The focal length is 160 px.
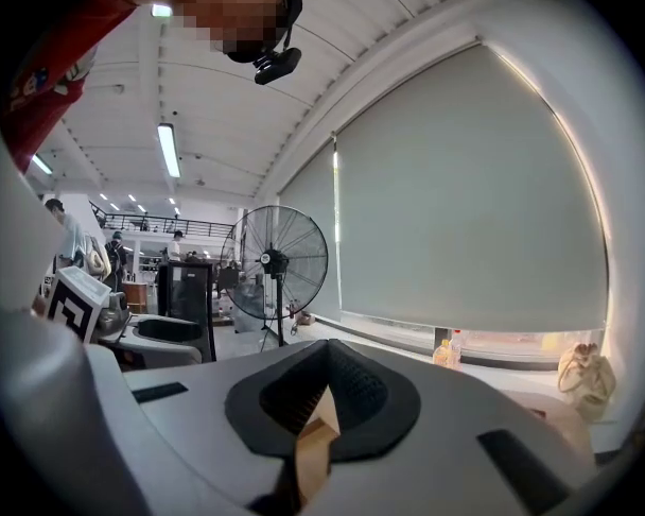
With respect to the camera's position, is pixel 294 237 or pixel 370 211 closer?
pixel 294 237

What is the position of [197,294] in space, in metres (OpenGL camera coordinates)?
(-1.072, -0.309, -1.169)

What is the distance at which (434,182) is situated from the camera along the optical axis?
0.795 metres

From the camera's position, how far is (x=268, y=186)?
2958 millimetres

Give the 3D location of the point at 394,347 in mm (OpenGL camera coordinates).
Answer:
(527, -666, -1032)

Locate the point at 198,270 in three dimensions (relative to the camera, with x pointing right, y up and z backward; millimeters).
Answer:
(-1062, -101, -1190)

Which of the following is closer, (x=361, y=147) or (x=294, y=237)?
(x=294, y=237)

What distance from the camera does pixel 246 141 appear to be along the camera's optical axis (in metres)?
1.999

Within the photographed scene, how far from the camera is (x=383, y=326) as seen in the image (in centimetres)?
116.2

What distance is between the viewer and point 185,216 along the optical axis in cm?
590.1

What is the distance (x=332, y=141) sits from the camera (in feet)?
5.531

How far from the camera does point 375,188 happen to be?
3.825ft

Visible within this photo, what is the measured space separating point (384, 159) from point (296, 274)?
1.097 meters

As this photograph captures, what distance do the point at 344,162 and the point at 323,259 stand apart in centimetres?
111.4

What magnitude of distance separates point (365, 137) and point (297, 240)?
117.1 cm

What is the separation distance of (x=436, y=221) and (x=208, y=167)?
351.6cm

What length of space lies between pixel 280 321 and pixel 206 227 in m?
7.520

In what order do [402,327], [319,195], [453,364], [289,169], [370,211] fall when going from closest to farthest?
[453,364]
[402,327]
[370,211]
[319,195]
[289,169]

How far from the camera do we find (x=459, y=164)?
660 mm

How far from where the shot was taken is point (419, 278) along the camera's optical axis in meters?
0.855

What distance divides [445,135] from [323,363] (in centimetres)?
129.8

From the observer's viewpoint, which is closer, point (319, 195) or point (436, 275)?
point (436, 275)

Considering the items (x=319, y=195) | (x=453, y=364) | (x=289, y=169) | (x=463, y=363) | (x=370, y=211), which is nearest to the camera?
(x=453, y=364)
